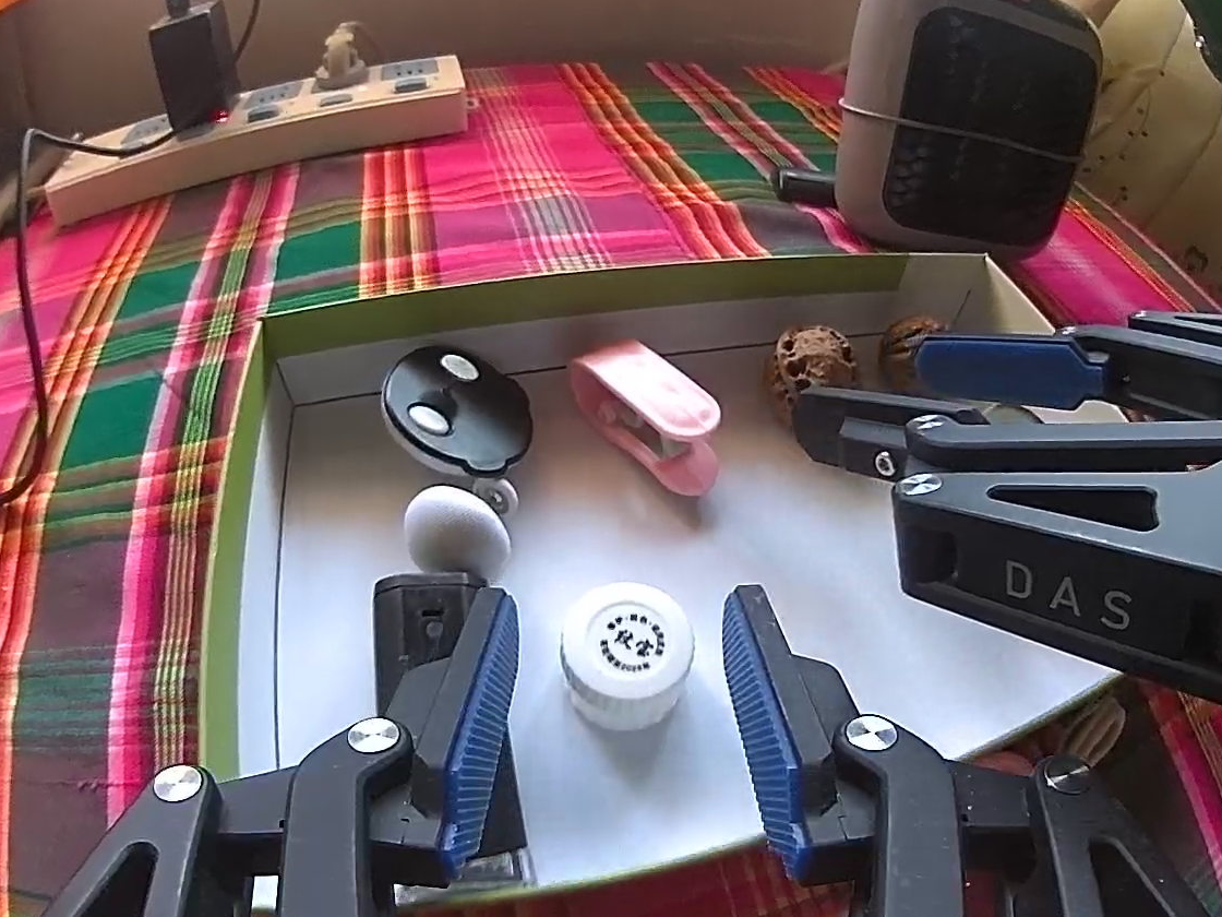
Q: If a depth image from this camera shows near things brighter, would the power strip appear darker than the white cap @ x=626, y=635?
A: Yes
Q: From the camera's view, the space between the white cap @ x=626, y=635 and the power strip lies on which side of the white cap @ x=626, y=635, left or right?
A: Left
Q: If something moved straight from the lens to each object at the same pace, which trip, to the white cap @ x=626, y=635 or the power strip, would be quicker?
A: The white cap
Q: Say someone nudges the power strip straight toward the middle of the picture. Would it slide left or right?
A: Right
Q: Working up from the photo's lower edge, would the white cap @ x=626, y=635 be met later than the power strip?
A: No
